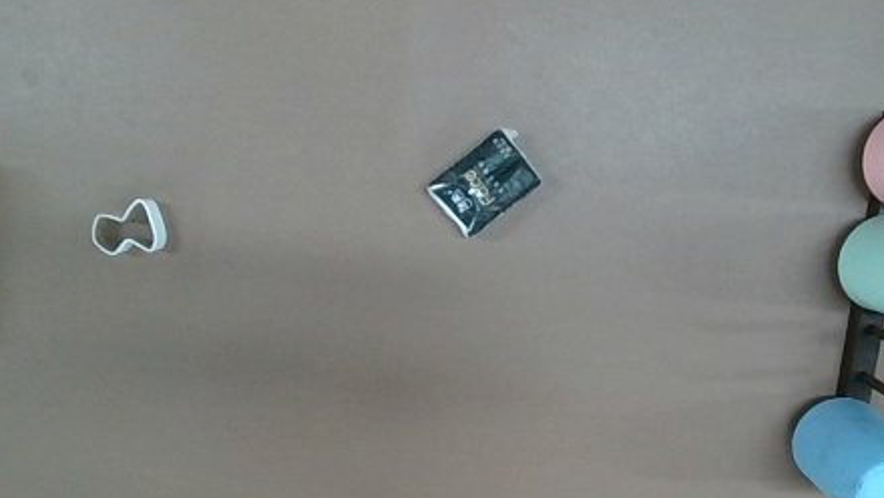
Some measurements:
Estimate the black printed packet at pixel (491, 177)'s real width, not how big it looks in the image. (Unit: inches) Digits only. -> 2.0
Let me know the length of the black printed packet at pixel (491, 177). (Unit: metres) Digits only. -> 0.075
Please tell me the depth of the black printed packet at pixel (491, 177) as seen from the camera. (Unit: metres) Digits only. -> 0.617
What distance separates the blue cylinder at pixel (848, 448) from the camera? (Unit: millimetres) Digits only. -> 566
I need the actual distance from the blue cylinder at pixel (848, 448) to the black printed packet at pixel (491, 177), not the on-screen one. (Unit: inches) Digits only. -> 13.3
